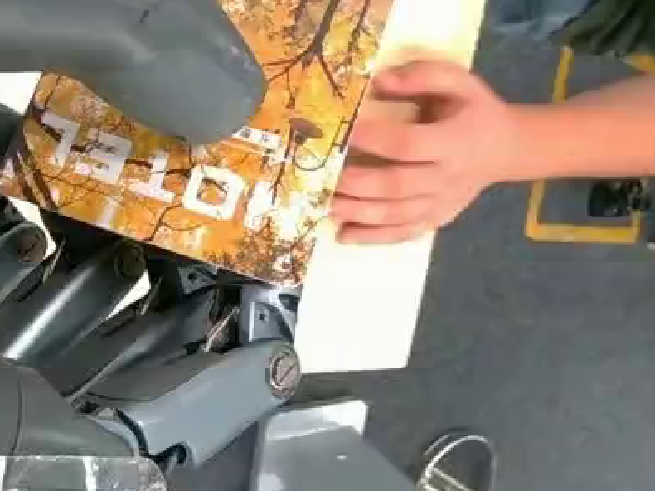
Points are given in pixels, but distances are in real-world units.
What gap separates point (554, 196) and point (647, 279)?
2.192 ft

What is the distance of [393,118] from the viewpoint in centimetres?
44.8

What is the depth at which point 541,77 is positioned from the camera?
1.61 m

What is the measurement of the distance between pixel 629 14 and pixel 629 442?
2.10 m

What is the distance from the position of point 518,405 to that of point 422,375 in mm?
433

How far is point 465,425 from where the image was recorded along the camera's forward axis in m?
1.84

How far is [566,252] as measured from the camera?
1949mm

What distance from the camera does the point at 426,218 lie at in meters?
0.44

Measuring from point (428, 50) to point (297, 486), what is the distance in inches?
43.98

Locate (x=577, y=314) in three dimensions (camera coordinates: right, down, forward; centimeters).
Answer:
(67.6, 18.6, 206.5)

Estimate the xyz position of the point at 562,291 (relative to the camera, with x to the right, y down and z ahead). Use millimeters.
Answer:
(613, 118, 1986)

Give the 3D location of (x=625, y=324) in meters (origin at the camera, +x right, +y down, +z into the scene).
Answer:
(0.876, 0.231, 2.256)

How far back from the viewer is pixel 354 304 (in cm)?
47.2

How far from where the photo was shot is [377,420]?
5.302 ft

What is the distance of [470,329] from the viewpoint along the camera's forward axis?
1.76 m

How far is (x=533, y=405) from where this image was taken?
203.3 centimetres

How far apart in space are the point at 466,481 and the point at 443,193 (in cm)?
161.8
